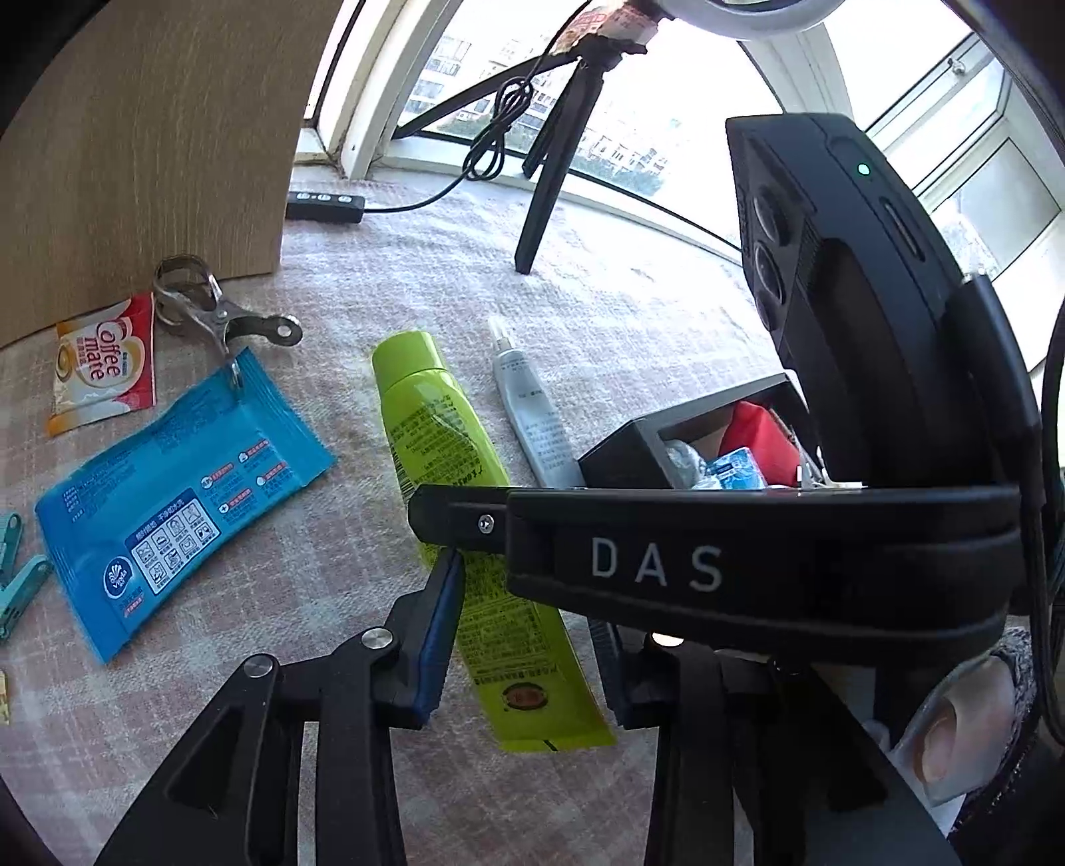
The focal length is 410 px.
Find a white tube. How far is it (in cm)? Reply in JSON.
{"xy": [530, 410], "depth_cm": 19.9}
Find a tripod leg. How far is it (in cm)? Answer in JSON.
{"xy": [538, 220], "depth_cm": 24.5}
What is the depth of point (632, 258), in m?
0.397
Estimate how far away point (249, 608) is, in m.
0.105
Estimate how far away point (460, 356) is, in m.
0.203
